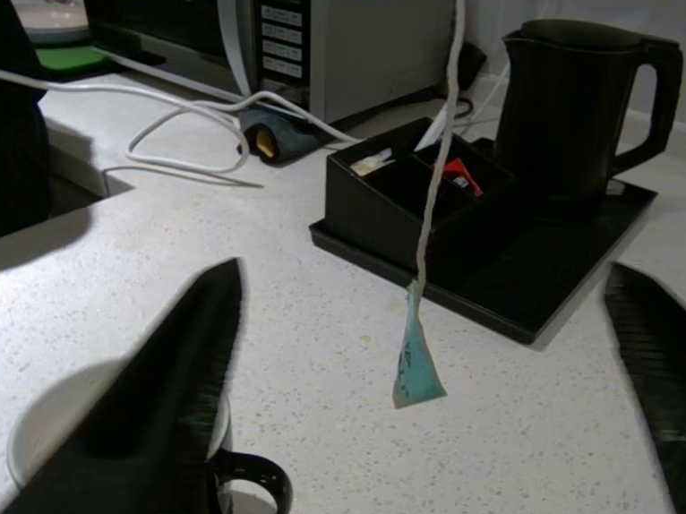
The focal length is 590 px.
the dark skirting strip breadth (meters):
no dark skirting strip visible
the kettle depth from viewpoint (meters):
0.567
